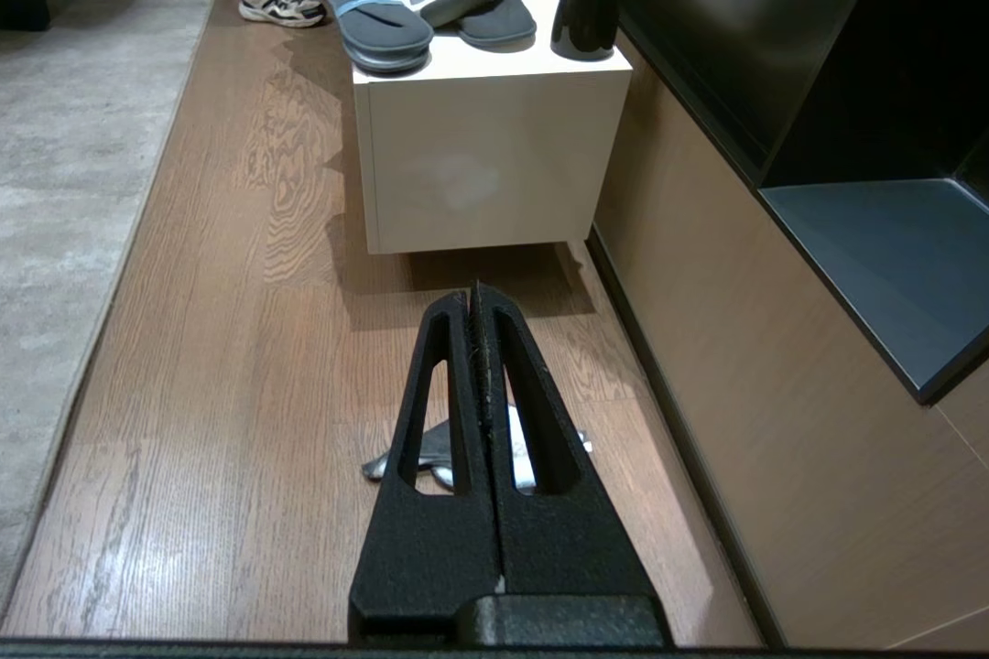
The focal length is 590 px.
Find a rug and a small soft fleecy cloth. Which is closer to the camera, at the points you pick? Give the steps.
Rug: at (3, 124), depth ≈ 143.4 cm
Small soft fleecy cloth: at (385, 33), depth ≈ 79.5 cm
Compare the depths: 79.5 < 143.4
Closer: small soft fleecy cloth
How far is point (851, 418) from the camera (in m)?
0.528
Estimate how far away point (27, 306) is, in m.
1.033
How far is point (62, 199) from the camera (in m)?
1.243
